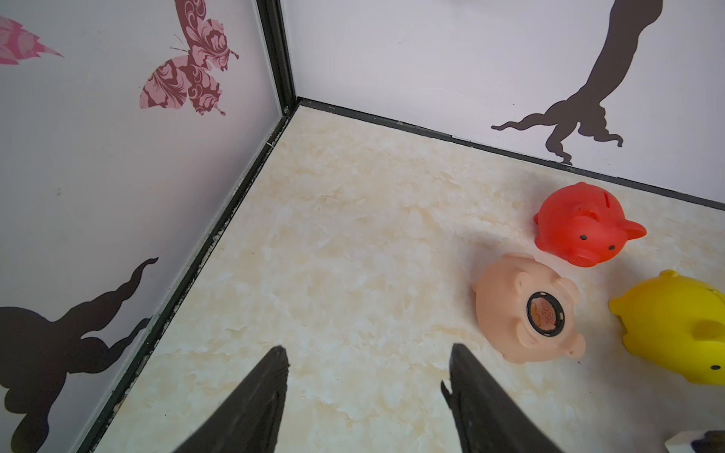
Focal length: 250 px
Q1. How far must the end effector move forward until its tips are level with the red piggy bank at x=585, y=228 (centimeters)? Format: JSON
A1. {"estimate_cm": 24.3}

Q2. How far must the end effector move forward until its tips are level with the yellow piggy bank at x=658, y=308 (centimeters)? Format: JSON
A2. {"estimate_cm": 17.5}

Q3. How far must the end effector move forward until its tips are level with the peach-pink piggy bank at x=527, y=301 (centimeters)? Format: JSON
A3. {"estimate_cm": 15.0}

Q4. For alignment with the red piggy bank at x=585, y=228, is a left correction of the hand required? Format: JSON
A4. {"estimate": false}

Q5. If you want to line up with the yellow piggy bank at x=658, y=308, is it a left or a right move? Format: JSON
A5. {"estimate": "right"}

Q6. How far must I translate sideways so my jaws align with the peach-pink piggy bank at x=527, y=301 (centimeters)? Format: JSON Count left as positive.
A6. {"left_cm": -18.1}

